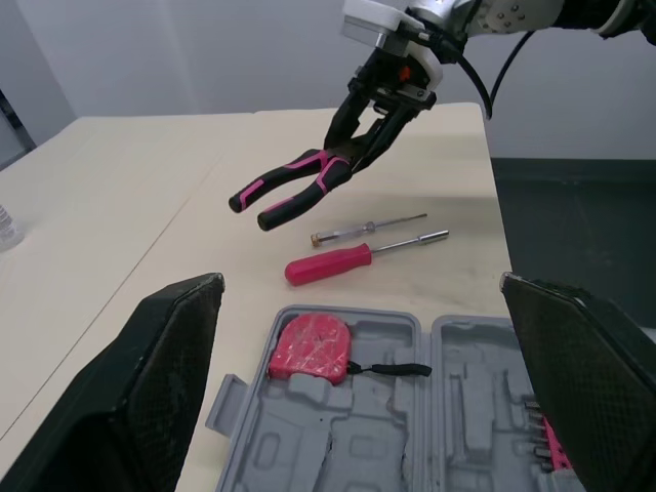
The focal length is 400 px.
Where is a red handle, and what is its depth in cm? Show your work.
Position in the image: (318, 267)
Endpoints: (285, 276), (370, 253)
Size in pixels = √((370 − 285)² + (276 − 253)²) = 88 px
Physical size ≈ 8.6 cm
Depth = focal length × physical size ÷ size in pixels = 400 × 8.6 ÷ 88 = 39.1 cm
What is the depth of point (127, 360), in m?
0.061
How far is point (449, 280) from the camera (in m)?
0.376
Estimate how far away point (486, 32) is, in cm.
34.4
